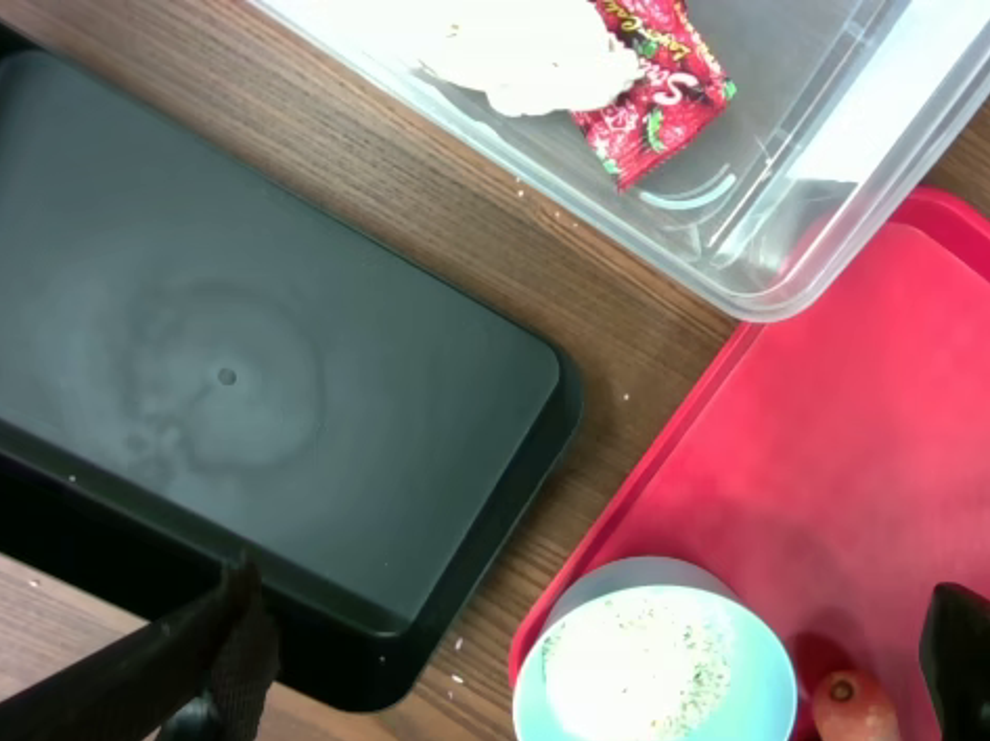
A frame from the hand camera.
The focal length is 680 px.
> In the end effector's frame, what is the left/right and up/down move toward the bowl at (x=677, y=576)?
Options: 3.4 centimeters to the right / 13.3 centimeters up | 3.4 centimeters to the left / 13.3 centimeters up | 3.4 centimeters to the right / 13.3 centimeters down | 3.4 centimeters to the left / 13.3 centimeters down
3.4 centimeters to the right / 13.3 centimeters down
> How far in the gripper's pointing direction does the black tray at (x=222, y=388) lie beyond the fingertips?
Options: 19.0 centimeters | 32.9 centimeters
19.0 centimeters
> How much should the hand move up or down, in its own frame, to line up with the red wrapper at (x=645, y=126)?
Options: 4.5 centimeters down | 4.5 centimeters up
4.5 centimeters up
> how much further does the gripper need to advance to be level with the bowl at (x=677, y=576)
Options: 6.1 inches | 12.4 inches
6.1 inches
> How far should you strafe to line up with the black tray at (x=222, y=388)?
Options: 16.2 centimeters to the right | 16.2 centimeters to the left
16.2 centimeters to the left
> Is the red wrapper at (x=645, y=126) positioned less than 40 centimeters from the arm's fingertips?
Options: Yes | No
Yes
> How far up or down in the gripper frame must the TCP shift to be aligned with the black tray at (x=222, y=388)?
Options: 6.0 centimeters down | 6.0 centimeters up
6.0 centimeters down
